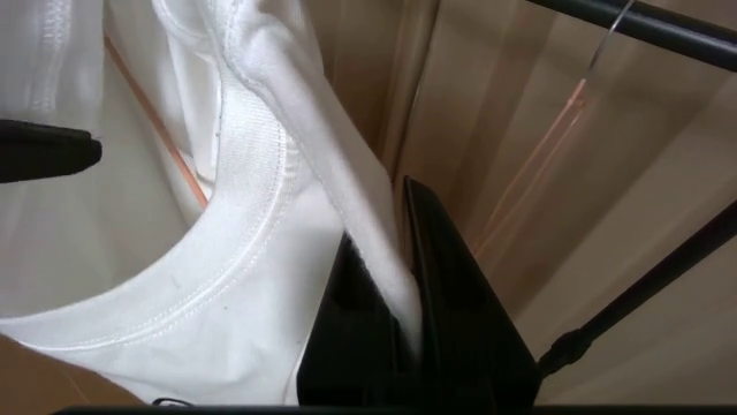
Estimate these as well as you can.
How far off is the point at (x=514, y=231) from whoever took this picture? 82.5 centimeters
What's the depth to the point at (x=595, y=362)? 87.4 centimeters
Answer this for the image: the point at (x=551, y=213) closer to the camera than the point at (x=602, y=148)? no
